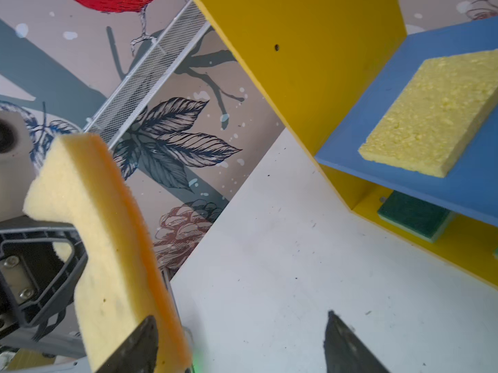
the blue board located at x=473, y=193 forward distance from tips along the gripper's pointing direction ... 9 cm
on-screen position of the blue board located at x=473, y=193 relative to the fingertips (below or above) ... above
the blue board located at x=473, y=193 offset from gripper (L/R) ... right: 17 cm
